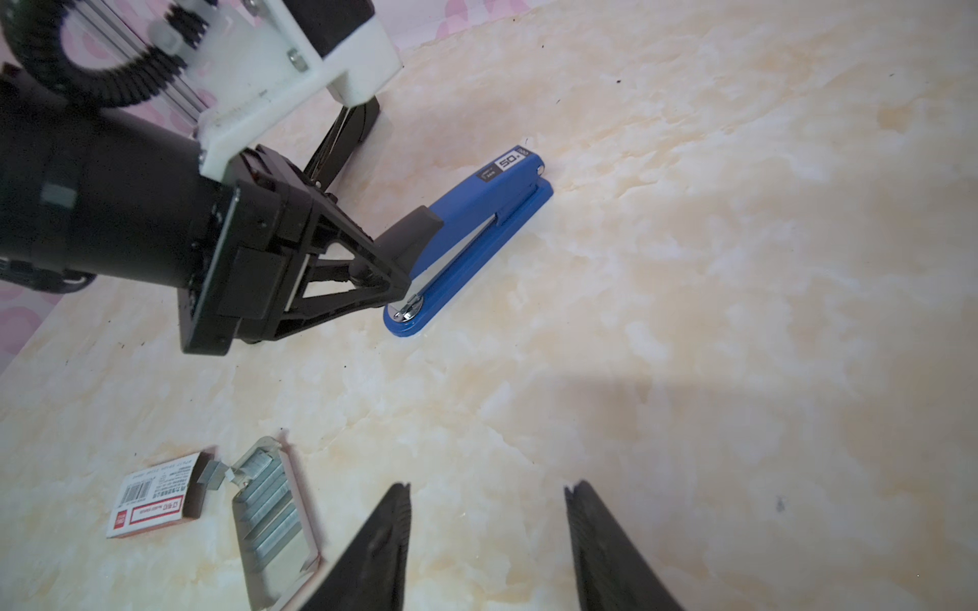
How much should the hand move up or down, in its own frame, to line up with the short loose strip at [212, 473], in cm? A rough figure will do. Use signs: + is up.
-12
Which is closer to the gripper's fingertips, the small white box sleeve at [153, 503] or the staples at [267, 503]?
staples
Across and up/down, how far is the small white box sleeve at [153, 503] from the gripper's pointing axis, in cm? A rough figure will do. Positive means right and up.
(-23, -13)
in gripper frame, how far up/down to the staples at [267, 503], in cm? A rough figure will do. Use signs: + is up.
-11
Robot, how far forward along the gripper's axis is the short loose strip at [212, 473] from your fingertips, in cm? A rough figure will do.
11
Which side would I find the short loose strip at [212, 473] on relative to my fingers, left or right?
left
